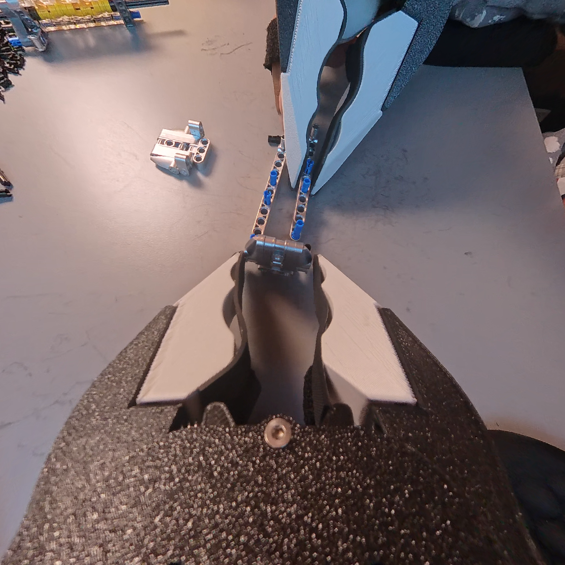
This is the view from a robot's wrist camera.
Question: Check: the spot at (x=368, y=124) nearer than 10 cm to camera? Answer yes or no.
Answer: no

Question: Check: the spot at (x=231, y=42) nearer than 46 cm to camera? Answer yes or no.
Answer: yes

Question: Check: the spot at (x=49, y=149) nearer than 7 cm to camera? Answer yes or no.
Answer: no

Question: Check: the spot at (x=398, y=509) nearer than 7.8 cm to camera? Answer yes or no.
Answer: yes

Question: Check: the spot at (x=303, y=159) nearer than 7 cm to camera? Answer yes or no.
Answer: no

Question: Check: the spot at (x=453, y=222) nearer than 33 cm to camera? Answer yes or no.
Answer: yes

